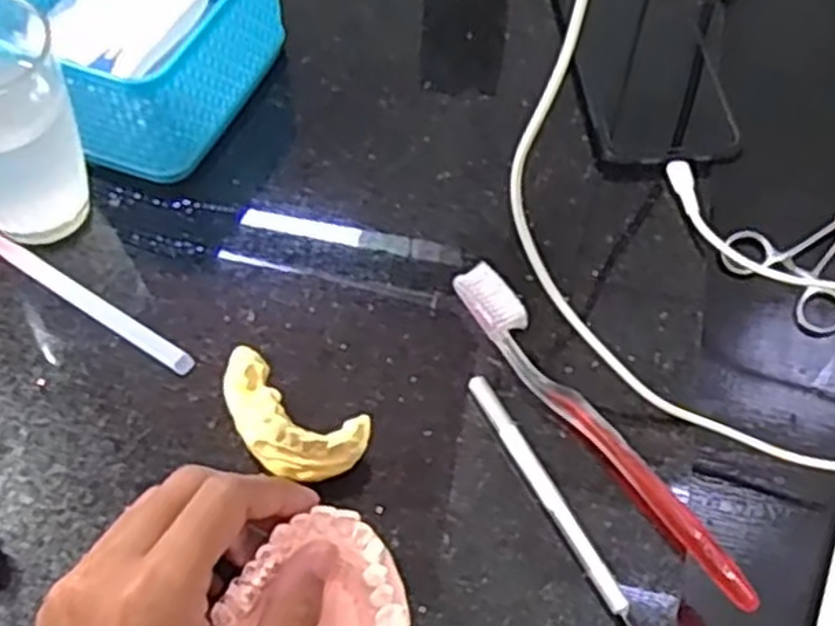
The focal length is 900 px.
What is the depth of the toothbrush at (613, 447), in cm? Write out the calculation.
Edges: (465, 271), (743, 610)
Physical span across the line of sight: about 18.7 cm
Span in pixels = sqrt((743 - 465)^2 + (610 - 271)^2) = 438 px
Distance from the camera = focal length * physical span / span in pixels = 900 * 18.7 / 438 = 38.4 cm
